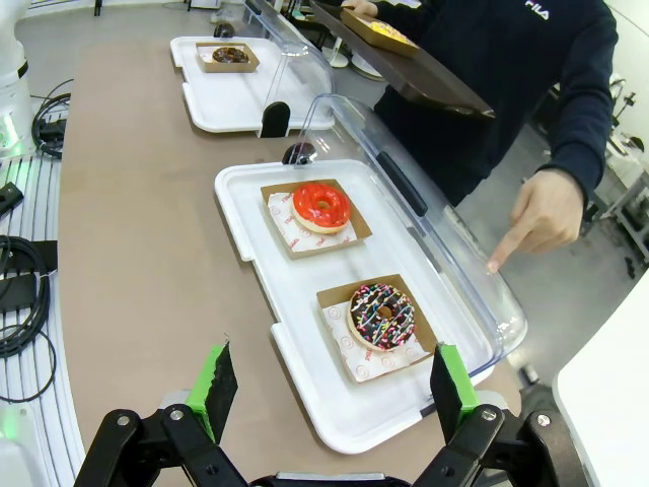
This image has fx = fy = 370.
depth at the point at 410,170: 42 cm
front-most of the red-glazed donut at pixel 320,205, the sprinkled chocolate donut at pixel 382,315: The sprinkled chocolate donut
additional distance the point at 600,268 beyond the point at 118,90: 203 cm
